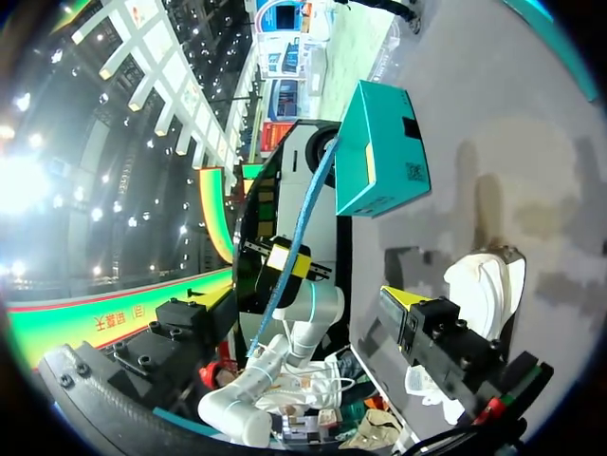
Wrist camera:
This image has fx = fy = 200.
How far into the scene is the surface at x=220, y=248, counting from the camera? Round it.

The surface at x=220, y=248 sits about 6.2m away.

Say how far the surface at x=224, y=79 is from the surface at x=279, y=73. Round it.

approx 2.4m

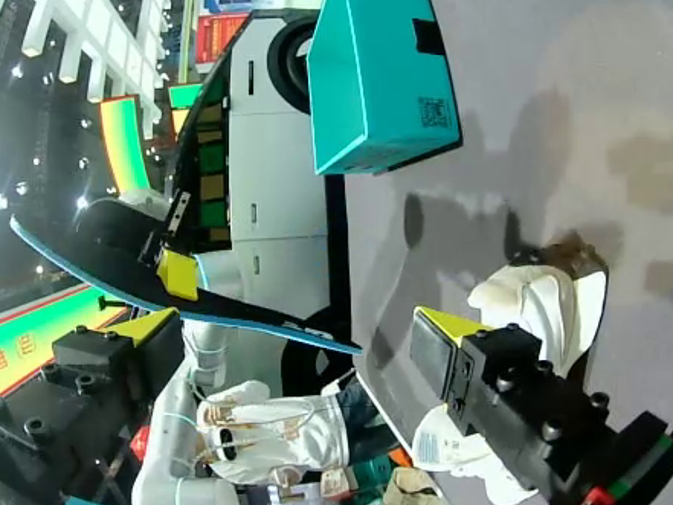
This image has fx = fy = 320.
How far into the scene is the surface at x=218, y=11, counting from the camera? Round it.

The surface at x=218, y=11 sits about 5.0m away.

Say how far the surface at x=298, y=220 is from the surface at x=103, y=84. Round it.

approx 5.9m

